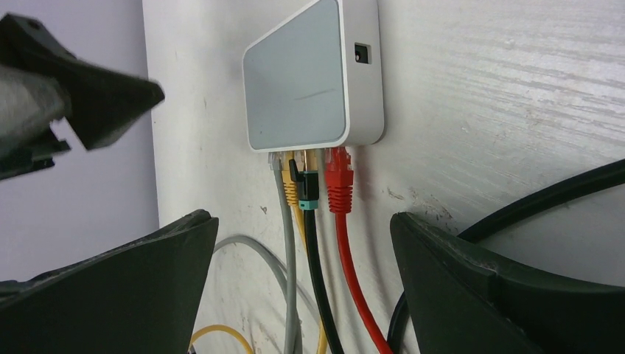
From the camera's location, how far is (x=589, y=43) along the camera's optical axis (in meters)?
0.088

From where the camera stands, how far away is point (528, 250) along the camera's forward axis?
0.108 m

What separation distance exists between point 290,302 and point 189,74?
29.0cm

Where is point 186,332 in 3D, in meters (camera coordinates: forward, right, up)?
(0.114, -0.044, -0.056)

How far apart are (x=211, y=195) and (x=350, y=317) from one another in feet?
0.784

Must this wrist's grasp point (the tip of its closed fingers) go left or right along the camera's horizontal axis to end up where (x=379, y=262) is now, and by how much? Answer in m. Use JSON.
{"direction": "right", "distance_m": 0.040}

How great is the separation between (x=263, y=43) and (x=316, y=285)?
14.6 centimetres

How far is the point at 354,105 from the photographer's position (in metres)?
0.138

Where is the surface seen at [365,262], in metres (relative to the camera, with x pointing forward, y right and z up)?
(0.176, 0.031, -0.047)

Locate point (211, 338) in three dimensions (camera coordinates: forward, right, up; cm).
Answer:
(48.1, -15.0, -24.6)

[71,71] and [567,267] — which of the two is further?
[71,71]

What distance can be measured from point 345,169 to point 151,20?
1.629ft

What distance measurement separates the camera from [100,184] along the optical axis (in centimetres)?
63.7

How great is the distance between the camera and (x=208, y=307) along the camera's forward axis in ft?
1.530

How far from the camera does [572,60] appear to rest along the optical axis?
9.1 centimetres

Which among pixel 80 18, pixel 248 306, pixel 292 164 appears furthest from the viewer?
pixel 80 18

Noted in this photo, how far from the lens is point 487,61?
4.33 inches

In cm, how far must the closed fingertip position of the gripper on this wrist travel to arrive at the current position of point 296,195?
4.2

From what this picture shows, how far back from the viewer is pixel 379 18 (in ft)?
0.475

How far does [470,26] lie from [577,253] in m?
0.082

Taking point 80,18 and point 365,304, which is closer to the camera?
point 365,304

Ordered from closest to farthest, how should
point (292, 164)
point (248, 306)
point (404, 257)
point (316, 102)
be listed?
point (404, 257)
point (316, 102)
point (292, 164)
point (248, 306)

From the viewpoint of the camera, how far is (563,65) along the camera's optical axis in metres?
0.093

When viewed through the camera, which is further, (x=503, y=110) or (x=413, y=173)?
(x=413, y=173)

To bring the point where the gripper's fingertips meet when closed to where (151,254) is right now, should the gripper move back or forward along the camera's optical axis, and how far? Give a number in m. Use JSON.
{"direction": "back", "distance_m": 0.060}

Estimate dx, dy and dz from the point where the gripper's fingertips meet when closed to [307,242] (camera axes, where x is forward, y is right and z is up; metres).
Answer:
(0.039, 0.002, -0.020)

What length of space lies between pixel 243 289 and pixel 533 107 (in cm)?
30.9
